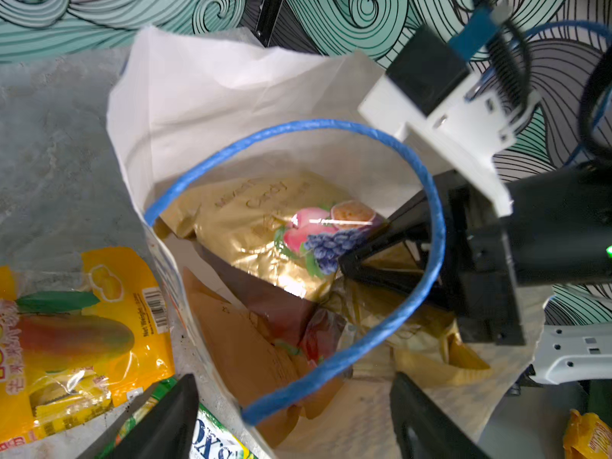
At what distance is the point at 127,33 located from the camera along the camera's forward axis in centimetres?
46.4

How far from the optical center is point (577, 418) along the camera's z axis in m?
0.547

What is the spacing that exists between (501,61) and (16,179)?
478mm

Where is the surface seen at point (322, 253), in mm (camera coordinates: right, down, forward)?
(11, 16, 184)

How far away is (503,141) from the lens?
138mm

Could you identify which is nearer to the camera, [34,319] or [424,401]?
[424,401]

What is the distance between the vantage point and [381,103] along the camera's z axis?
13.8 centimetres

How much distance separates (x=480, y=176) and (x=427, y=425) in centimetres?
10.8

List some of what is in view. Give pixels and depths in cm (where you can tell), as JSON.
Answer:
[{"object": "blue cord handle", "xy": [329, 127]}, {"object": "gold candy packet", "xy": [250, 230], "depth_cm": 16.5}, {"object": "dark red packet", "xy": [273, 303]}, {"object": "tan packet", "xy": [243, 341]}, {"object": "mango packet", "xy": [51, 349], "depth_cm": 19.9}]

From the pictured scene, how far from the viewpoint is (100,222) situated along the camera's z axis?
0.322 metres

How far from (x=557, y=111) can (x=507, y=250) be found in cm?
53.8

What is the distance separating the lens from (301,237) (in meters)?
0.176

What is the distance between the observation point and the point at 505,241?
11.5cm

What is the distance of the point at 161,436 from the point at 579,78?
66.8 cm

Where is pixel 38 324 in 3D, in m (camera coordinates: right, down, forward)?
(-0.221, 0.073, 0.200)

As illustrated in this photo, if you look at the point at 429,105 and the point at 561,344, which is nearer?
the point at 429,105

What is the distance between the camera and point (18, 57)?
1.199 ft

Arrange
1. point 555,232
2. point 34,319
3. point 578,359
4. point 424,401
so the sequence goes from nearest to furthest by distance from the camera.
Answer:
point 424,401, point 555,232, point 34,319, point 578,359
